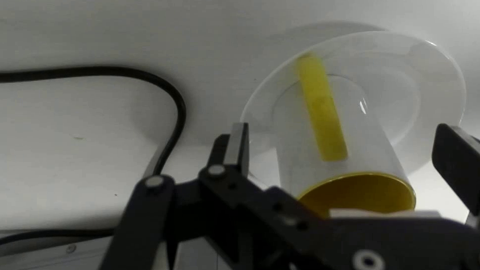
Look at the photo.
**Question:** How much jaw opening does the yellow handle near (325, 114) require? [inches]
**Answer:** 0.6 in

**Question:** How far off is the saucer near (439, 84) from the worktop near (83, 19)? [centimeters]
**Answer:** Somewhere around 25.8 cm.

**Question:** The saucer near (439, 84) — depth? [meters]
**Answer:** 0.286 m or so.

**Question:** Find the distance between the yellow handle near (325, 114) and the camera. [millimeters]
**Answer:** Estimated at 195 mm.

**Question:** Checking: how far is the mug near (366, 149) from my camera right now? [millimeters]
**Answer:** Roughly 210 mm.

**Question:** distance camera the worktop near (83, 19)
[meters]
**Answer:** Roughly 0.226 m from the viewpoint.

